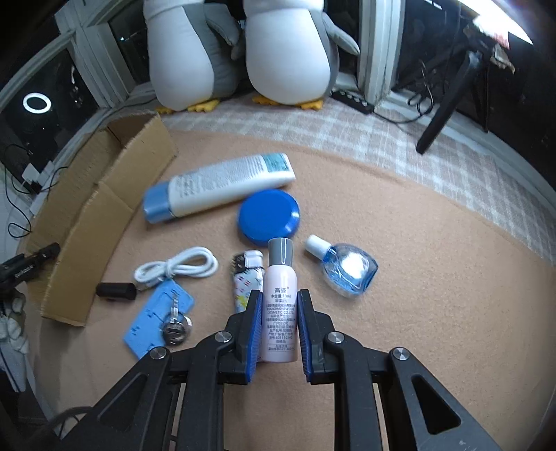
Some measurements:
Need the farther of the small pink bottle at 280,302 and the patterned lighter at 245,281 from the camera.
The patterned lighter.
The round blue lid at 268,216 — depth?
Around 0.168 m.
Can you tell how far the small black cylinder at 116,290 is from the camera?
Around 0.154 m.
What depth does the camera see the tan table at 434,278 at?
Around 0.143 m.
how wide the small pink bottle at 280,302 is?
Around 0.018 m.
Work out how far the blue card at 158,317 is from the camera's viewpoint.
Around 0.149 m.
